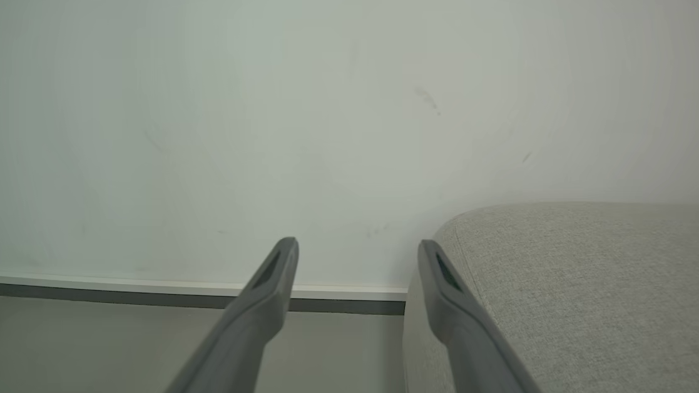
Prompt: What is the Euclidean distance between the spot at pixel (365,126) and the spot at pixel (399,4) (cm)?
Response: 15.3

Prompt: How far away does the spot at pixel (399,4) sit from the point where this was shot (cm)?
Response: 38.9

Prompt: What's the camera depth reading for the spot at pixel (201,62) (cm)?
Response: 43.6

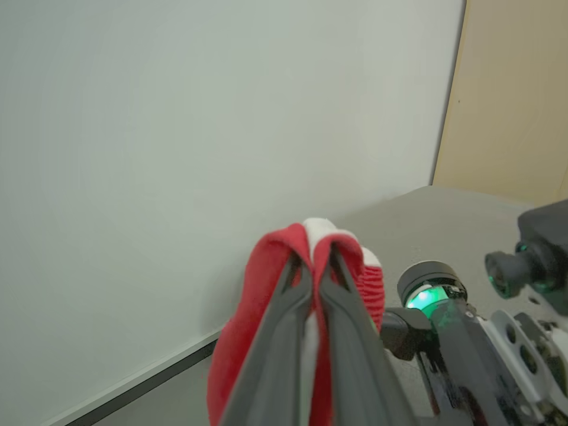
Prompt: What is the Euclidean distance between the spot at pixel (365,132) and the spot at pixel (491,40) (cm)?
Response: 91.7

Prompt: How far away does the spot at pixel (365,132) sit from the point where this was shot (cm)?
Response: 107.0

Prompt: What's the camera depth reading for the spot at pixel (238,115) (cm)?
Response: 69.4

